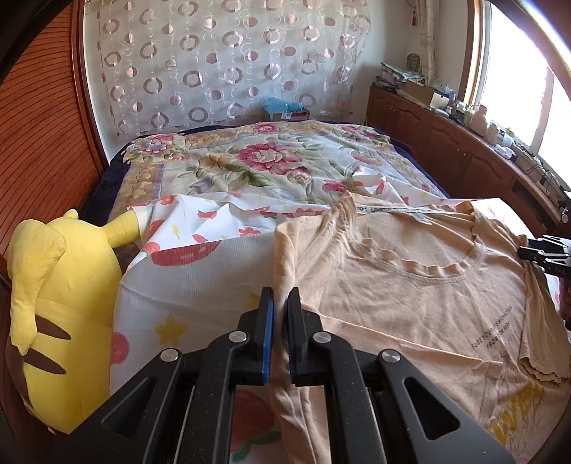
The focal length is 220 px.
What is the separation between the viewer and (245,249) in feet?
0.626

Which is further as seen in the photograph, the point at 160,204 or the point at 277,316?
the point at 160,204

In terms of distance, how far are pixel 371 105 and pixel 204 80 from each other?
1.512 metres

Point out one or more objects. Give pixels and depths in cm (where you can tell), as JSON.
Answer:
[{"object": "yellow plush toy", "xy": [55, 307]}, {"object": "floral bedspread", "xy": [257, 167], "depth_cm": 78.5}, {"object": "peach T-shirt", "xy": [411, 296], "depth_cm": 16.0}]

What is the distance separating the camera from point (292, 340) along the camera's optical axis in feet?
0.258

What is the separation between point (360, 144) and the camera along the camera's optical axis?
1.050 meters

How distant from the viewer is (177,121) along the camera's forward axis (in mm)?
1478

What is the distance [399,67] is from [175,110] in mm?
2070

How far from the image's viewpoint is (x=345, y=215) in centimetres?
20.5

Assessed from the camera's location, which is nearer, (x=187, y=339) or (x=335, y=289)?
(x=187, y=339)

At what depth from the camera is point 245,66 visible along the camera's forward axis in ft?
4.400

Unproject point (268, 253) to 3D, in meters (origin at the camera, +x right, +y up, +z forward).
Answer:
(-0.015, -0.018, 0.188)

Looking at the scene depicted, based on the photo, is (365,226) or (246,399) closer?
(246,399)

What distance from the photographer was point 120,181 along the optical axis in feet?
2.053

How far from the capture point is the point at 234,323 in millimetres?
145

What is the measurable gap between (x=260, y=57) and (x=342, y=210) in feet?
5.754

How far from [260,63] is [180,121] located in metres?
0.785

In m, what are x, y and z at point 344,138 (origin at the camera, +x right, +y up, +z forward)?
(0.312, 0.498, 1.080)
